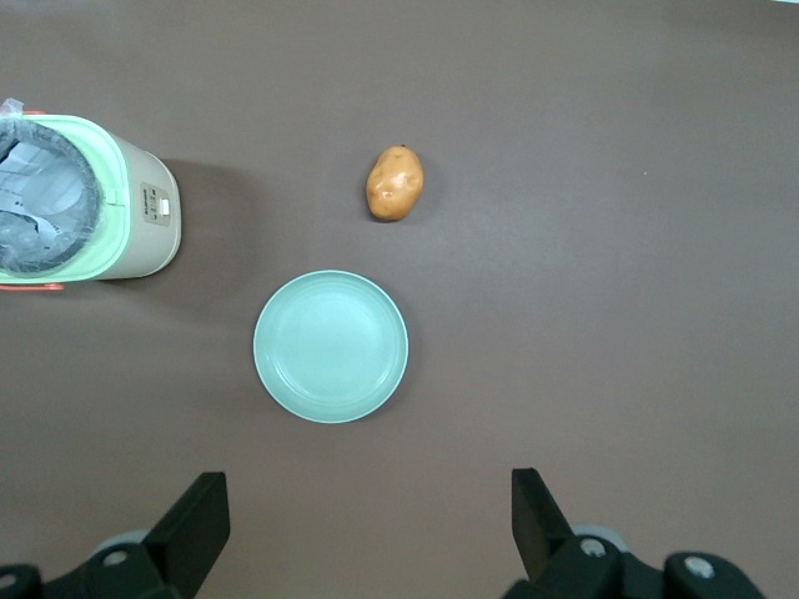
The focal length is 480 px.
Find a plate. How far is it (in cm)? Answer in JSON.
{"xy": [331, 336], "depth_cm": 63.4}
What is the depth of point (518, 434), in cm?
65.5
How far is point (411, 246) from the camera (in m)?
0.64
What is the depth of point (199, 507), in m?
0.12
